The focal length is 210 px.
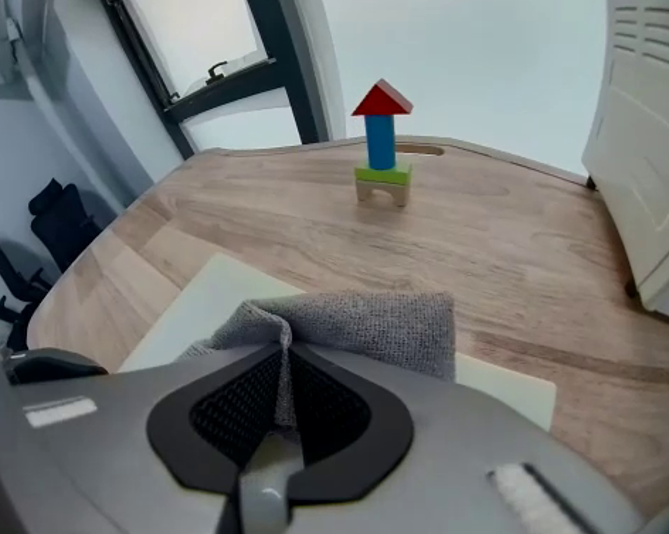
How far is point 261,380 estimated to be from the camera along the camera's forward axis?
88mm

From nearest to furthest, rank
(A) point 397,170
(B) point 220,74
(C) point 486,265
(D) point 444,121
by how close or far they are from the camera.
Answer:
(C) point 486,265 < (A) point 397,170 < (D) point 444,121 < (B) point 220,74

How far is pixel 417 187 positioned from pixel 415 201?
31 millimetres

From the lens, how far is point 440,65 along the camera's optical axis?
418 mm

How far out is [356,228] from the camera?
241 millimetres

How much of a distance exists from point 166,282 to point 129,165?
1.32 metres

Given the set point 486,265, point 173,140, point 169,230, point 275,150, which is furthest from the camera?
point 173,140

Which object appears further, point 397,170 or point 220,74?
point 220,74

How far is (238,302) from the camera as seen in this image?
0.428 feet

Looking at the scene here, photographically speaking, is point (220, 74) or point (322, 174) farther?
point (220, 74)

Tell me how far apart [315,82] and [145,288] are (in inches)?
28.96

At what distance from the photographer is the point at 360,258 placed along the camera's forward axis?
21.6cm

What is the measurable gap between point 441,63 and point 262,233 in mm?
652

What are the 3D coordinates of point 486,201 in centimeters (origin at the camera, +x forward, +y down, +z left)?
(23.4, -7.2, -18.8)

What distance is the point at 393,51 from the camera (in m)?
0.43

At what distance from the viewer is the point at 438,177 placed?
27.4 cm

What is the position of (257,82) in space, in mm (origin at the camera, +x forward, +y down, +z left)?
(563, -660, 251)

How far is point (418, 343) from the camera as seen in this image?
11.4cm

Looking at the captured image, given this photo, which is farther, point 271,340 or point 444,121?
point 444,121

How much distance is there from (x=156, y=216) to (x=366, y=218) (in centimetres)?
43.8

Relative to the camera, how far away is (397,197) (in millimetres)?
242

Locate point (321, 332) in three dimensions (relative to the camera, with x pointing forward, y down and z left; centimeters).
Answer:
(11.5, 3.5, 0.7)

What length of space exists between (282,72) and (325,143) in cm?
36.9
